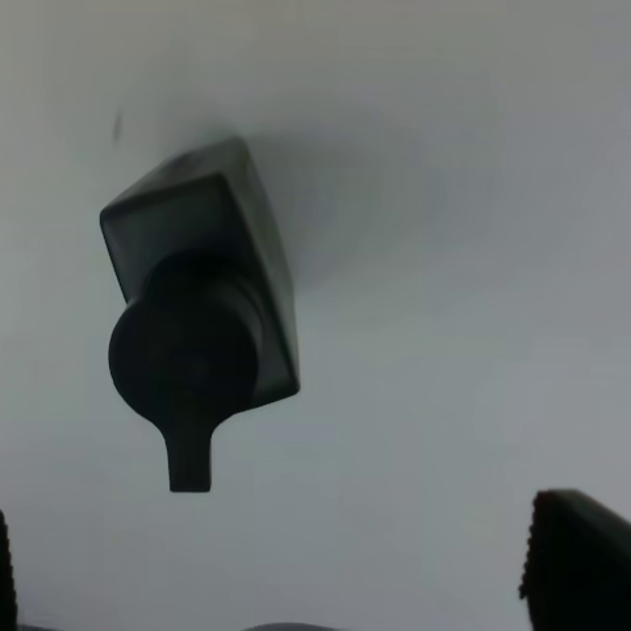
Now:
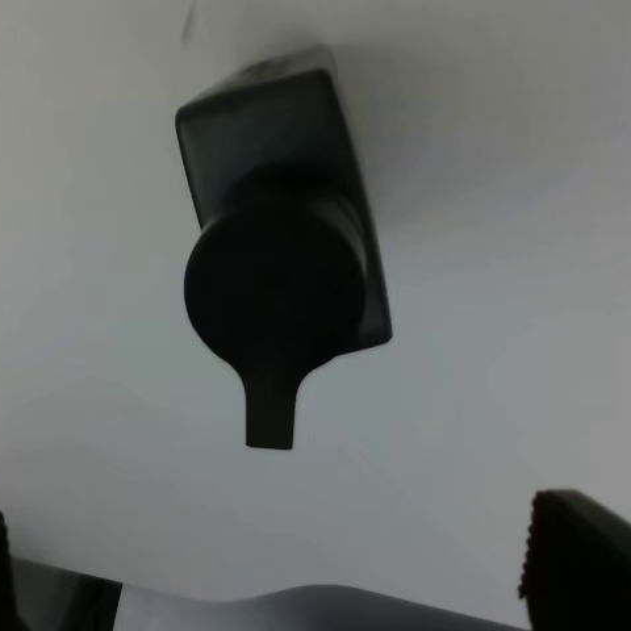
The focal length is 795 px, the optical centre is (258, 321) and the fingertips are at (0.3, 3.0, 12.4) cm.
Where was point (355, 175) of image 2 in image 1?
[254, 257]
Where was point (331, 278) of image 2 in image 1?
[228, 348]
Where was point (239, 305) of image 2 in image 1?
[155, 374]
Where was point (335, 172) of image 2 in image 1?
[237, 256]
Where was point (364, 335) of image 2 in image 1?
[262, 394]
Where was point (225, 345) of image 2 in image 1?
[146, 407]
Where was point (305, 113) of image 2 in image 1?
[208, 209]
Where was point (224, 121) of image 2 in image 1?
[140, 218]
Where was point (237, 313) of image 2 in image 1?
[154, 381]
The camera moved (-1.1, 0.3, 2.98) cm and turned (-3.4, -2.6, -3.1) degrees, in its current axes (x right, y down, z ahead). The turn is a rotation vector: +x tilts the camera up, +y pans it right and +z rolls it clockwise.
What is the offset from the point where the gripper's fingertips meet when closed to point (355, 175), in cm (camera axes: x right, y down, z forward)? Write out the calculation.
Same point in image 1: (254, 257)
Lens distortion: small
With the camera's turn undone = (254, 257) rotated by (3.4, 2.6, 3.1) degrees = (295, 210)
Parallax in x = 295 − 355 = -60 px
Pixels from centre = 295 − 258 = 37 px
Depth = (focal length × move right − pixels from centre × move ahead) / parallax = (795 × (-1.1) − 37 × 2.98) / (-60) = (-874.5 − 110.26) / (-60) = -984.76 / (-60) = 16.4 cm
Right of the camera = (x − centre x) × depth / focal length = (355 − 258) × 16.4 / 795 = 2.0 cm
Down from the camera = (y − centre y) × depth / focal length = (175 − 321) × 16.4 / 795 = -3.0 cm
From the fingertips = (right, down, depth) − fingertips = (2.0, -3.0, 16.4) − (0.3, 3.0, 12.4) = (1.7, -6.0, 4.0) cm
Between the fingers? no
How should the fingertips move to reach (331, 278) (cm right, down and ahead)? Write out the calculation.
Same point in image 1: (228, 348)
Lens distortion: small
With the camera's turn undone = (228, 348) rotated by (3.4, 2.6, 3.1) degrees = (264, 300)
Parallax in x = 264 − 331 = -67 px
Pixels from centre = 264 − 258 = 6 px
Depth = (focal length × move right − pixels from centre × move ahead) / parallax = (795 × (-1.1) − 6 × 2.98) / (-67) = (-874.5 − 17.88) / (-67) = -892.38 / (-67) = 13.3 cm
Right of the camera = (x − centre x) × depth / focal length = (331 − 258) × 13.3 / 795 = 1.2 cm
Down from the camera = (y − centre y) × depth / focal length = (278 − 321) × 13.3 / 795 = -0.7 cm
From the fingertips = (right, down, depth) − fingertips = (1.2, -0.7, 13.3) − (0.3, 3.0, 12.4) = (0.9, -3.7, 0.9) cm
Between the fingers? no
